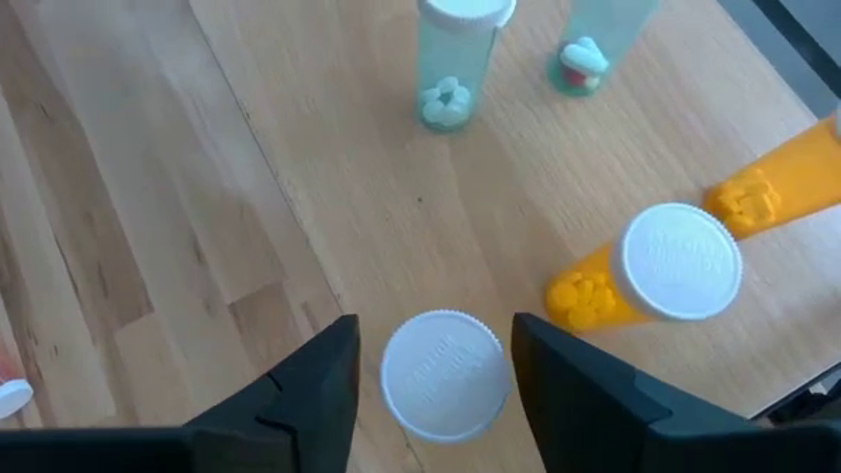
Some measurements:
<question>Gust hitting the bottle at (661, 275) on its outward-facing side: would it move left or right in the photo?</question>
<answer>Left</answer>
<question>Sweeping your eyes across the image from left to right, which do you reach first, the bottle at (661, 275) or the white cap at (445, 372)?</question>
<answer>The white cap</answer>
